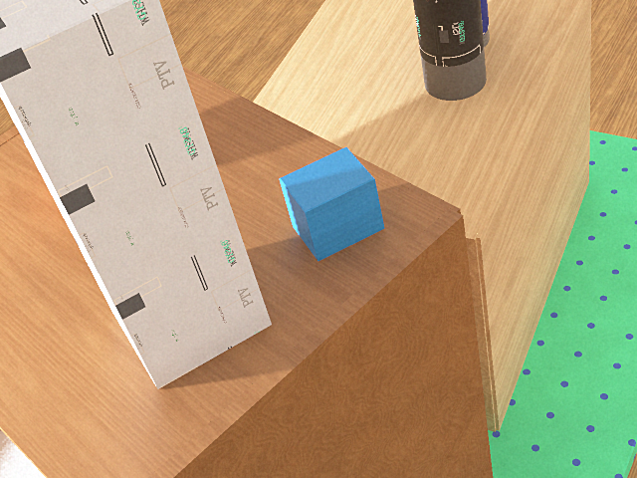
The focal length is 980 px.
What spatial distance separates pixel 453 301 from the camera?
602 millimetres

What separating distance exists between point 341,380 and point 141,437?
0.117 m

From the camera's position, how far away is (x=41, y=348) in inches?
21.89

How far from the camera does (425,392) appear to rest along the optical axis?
62.8 centimetres

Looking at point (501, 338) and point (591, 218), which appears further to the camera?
point (591, 218)

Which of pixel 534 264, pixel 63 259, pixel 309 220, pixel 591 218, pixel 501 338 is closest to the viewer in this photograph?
pixel 309 220

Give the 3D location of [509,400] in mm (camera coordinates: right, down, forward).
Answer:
(199, 169, 1017)

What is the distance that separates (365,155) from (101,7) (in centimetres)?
53.2

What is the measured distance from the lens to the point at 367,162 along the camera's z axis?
615mm

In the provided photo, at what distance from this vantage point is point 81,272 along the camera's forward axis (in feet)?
1.948

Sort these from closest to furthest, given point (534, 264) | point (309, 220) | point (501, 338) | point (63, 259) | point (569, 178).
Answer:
point (309, 220) → point (63, 259) → point (501, 338) → point (534, 264) → point (569, 178)

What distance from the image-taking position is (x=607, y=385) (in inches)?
39.87

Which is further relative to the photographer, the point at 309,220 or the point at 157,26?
the point at 309,220

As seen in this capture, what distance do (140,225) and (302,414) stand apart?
15.2cm

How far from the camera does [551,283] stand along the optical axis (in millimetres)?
1117

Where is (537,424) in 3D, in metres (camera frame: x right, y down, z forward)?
(0.224, 0.190, 0.996)

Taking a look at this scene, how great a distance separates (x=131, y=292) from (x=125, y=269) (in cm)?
1.5

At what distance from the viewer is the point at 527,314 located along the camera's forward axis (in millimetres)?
1022

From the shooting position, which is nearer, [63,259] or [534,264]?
[63,259]

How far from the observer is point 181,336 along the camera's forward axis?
50.4 centimetres

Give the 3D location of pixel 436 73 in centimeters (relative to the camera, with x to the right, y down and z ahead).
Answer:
(11.1, -15.5, 91.4)

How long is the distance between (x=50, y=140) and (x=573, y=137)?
79.1 cm

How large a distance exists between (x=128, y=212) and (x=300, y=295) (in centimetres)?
13.6
